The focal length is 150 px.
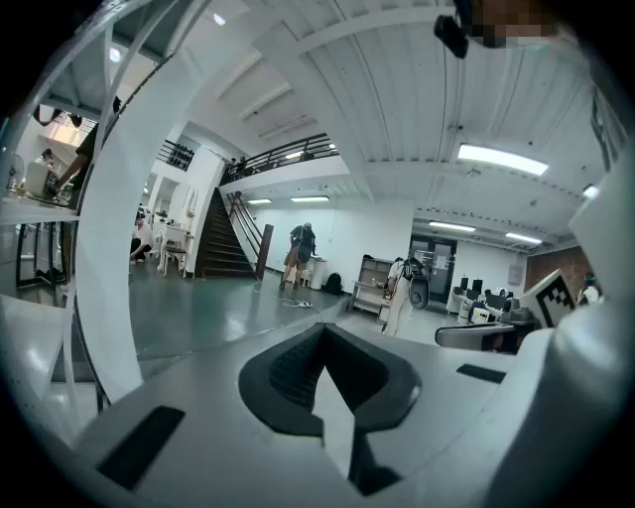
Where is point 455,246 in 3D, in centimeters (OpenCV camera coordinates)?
(491.2, -23.5, 429.8)

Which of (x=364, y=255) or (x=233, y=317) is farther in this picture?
(x=364, y=255)

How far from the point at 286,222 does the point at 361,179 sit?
2.810m

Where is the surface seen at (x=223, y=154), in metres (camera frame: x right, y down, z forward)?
(-4.343, -4.489, 5.372)

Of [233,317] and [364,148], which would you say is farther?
[364,148]

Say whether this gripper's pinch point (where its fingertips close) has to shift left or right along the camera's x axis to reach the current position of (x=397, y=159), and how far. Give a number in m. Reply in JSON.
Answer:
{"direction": "right", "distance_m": 1.242}

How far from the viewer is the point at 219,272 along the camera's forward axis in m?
2.510

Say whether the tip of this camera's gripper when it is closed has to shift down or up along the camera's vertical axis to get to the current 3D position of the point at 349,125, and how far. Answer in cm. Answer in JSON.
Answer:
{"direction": "up", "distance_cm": 175.3}

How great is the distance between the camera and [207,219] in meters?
2.089

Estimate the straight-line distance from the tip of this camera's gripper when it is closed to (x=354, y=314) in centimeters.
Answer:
327.1

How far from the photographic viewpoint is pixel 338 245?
3.705 metres

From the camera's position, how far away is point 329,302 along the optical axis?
8.733 feet

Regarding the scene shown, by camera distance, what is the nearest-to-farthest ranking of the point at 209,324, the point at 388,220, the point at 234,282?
the point at 209,324 < the point at 234,282 < the point at 388,220

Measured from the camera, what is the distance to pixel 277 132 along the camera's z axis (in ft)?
18.027

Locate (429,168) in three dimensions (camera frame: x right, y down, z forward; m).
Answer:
(1.670, -1.299, 1.802)

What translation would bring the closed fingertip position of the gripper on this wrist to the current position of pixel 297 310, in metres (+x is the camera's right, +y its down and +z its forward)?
(-0.313, 0.724, 1.840)

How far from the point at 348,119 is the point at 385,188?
5.964 ft

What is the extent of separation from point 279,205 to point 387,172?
3.695 metres

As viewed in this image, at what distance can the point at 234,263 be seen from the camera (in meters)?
3.002

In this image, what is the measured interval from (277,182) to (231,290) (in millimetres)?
2629

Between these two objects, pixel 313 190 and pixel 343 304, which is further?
pixel 313 190

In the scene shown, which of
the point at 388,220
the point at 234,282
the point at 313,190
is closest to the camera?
the point at 234,282

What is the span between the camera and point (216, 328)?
1.018 meters

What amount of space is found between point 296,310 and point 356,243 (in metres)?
2.209

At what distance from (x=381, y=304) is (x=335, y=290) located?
107.7 cm

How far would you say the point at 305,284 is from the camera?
3648 mm

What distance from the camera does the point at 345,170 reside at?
2.464 m
